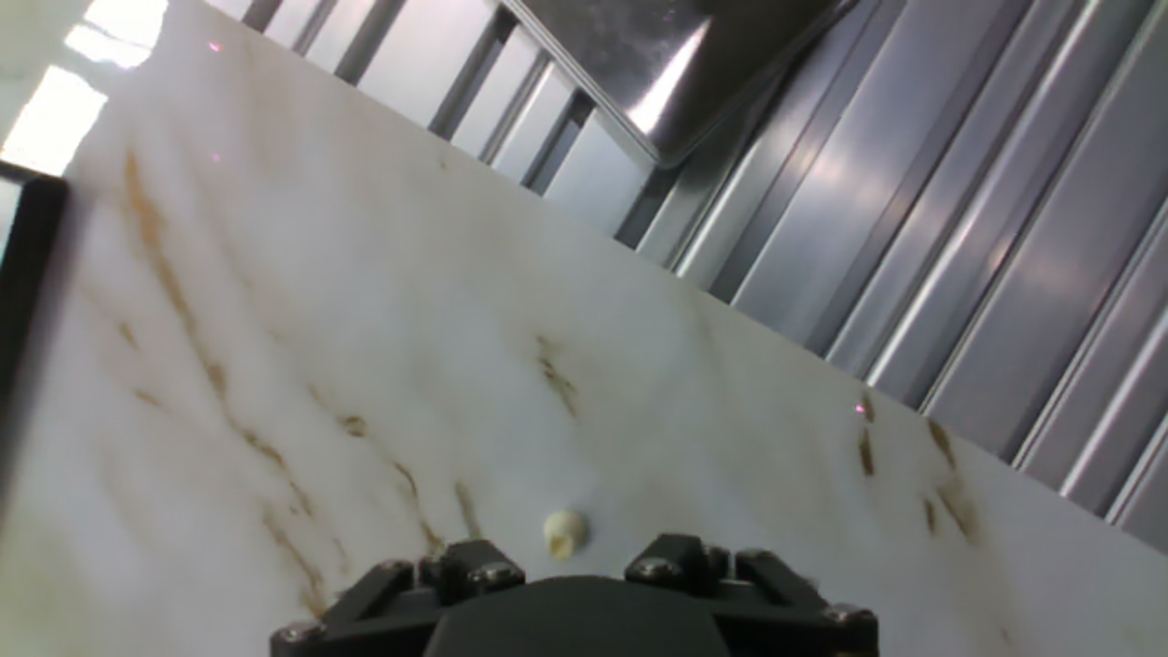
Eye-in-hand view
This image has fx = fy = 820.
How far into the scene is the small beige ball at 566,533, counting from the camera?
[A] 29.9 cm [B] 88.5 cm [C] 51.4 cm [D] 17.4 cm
A
